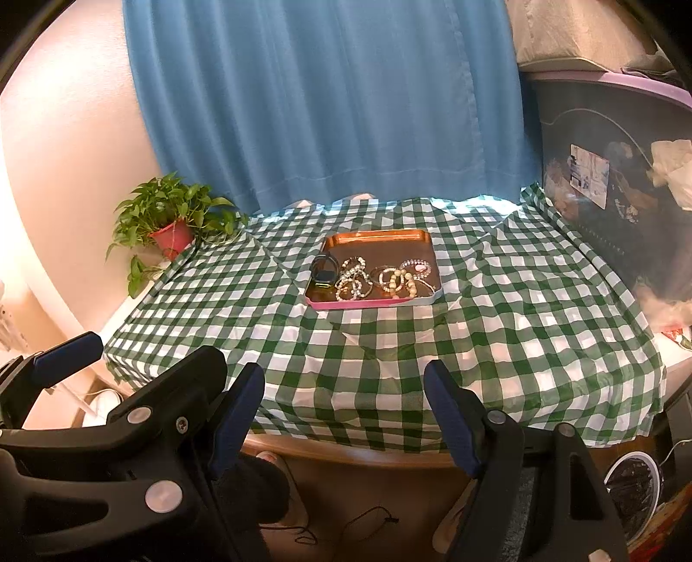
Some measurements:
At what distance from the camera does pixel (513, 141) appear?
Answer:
0.525 metres
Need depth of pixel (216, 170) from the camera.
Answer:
0.768 metres
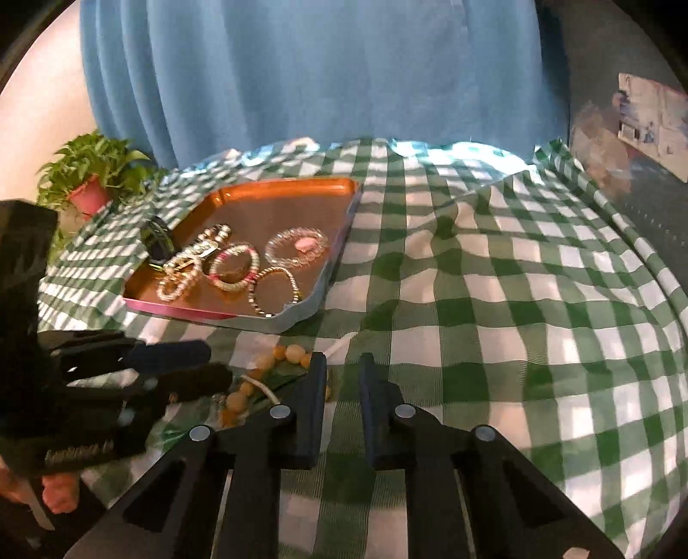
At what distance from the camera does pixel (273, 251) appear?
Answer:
0.257 metres
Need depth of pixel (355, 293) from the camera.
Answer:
0.201 metres
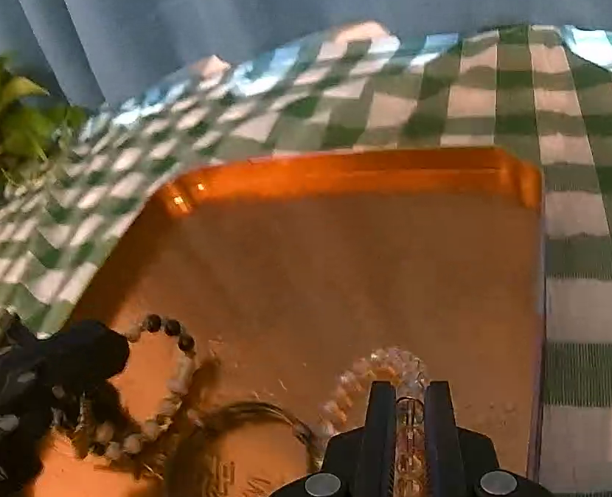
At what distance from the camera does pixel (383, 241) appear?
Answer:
0.220 metres
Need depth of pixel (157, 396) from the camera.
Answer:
0.201 metres
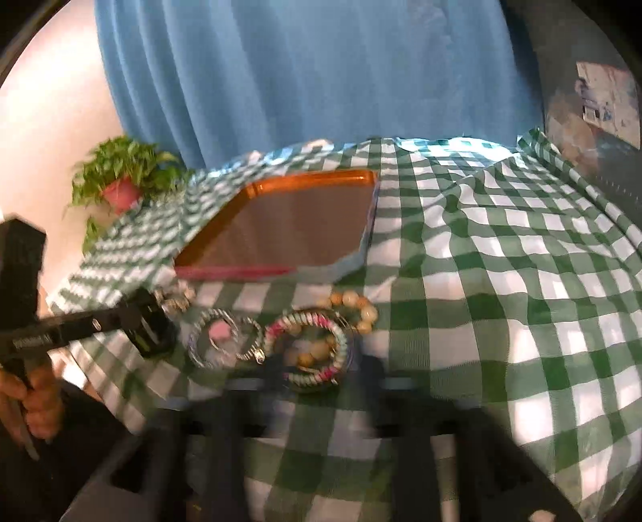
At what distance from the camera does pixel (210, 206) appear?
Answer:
0.452 metres
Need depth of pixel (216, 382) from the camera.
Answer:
0.164 metres
